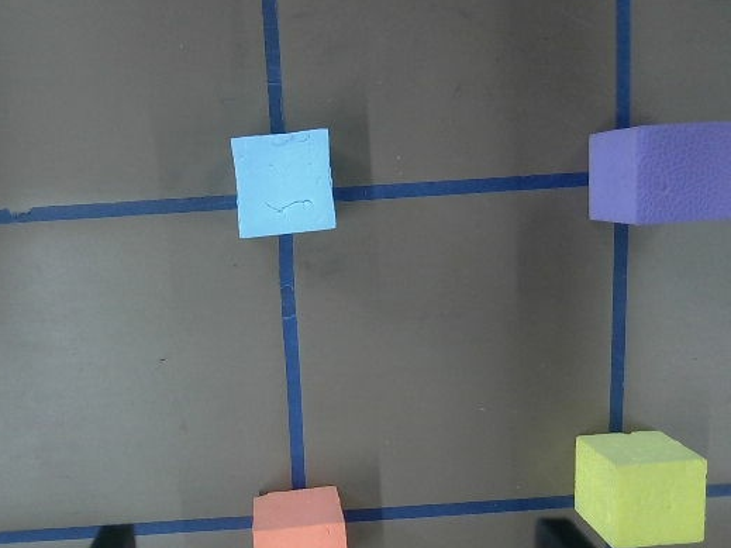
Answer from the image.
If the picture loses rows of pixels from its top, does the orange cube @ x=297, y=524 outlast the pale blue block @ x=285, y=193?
Yes
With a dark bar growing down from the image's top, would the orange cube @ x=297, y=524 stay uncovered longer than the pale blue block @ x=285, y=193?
Yes
